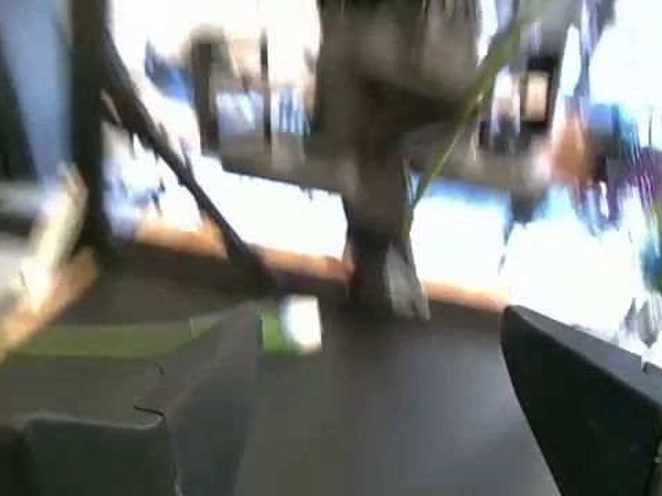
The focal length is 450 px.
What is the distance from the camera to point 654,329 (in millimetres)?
432

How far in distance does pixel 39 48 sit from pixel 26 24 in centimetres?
12.0

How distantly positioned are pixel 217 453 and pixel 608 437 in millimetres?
64

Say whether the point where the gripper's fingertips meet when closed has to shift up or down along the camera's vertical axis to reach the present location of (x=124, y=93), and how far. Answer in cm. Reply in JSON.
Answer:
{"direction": "up", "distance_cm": 18.9}

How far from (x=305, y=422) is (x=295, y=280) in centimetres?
22.3

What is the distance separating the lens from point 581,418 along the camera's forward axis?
0.245 feet

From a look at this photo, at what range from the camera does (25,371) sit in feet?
1.28

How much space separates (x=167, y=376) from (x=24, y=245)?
2.074 ft

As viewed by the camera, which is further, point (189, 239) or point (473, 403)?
point (189, 239)

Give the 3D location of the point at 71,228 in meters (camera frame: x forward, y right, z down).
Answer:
(0.525, -0.298, -0.023)

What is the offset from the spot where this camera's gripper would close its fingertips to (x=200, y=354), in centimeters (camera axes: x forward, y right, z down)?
(-3.1, -3.8, -0.1)

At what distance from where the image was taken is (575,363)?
0.08 metres

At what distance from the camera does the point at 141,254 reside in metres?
0.59

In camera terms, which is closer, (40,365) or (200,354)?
(200,354)

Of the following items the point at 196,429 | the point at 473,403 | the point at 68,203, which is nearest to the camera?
the point at 196,429

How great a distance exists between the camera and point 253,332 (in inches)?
3.65

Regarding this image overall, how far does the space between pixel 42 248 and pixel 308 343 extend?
310 mm

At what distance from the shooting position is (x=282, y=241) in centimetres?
71.6

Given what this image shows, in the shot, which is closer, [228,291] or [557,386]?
[557,386]

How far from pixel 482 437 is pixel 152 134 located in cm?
48.0

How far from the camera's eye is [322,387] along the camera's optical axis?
1.458 feet

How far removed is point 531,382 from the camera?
0.09m

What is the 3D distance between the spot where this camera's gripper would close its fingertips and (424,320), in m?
0.51

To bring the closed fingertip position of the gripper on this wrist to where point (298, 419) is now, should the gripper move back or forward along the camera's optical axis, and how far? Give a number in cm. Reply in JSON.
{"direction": "forward", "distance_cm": 29.3}

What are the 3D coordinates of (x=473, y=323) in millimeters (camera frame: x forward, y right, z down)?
(612, 198, 104)

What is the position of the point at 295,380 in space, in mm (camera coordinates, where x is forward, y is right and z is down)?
(446, -34, 132)

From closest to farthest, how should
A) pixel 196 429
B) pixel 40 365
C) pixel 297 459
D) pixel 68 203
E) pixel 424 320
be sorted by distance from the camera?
pixel 196 429, pixel 297 459, pixel 40 365, pixel 68 203, pixel 424 320
